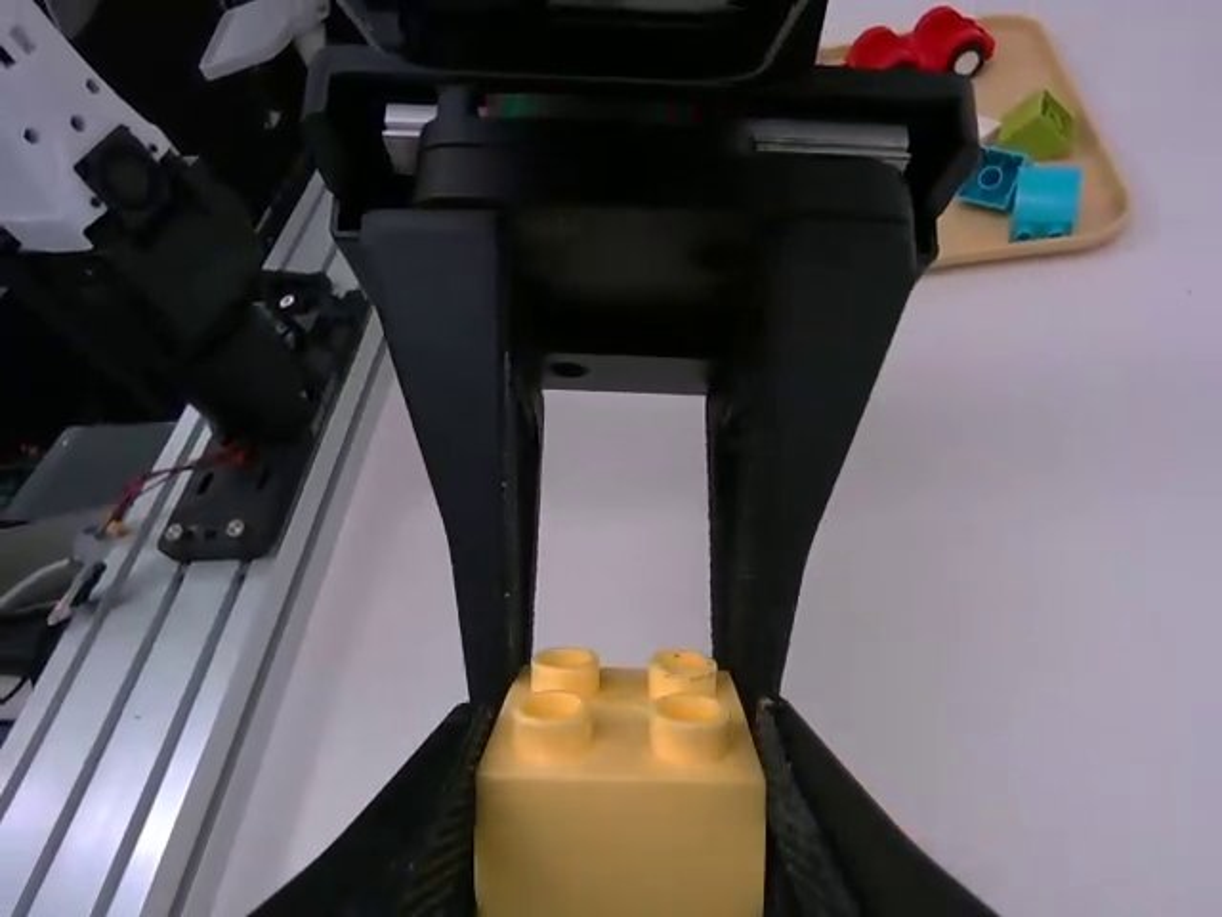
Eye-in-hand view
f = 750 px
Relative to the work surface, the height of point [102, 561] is 3.8 cm.
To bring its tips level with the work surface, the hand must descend 23.4 cm.
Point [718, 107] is 27.1 cm above the work surface.
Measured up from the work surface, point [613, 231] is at 26.3 cm.
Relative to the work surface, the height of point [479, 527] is 24.7 cm.
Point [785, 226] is 26.1 cm above the work surface.
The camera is 32.8 cm above the work surface.
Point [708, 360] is 22.2 cm above the work surface.
